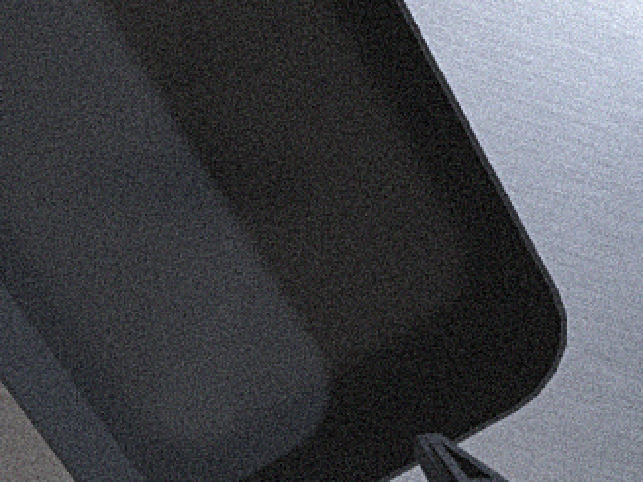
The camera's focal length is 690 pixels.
| pixel column 387, row 159 distance from viewpoint | 287 millimeters. |
| the tray located at column 151, row 165 depth from viewpoint | 271 millimeters. |
| distance from camera to pixel column 273, row 163 | 279 millimeters. |
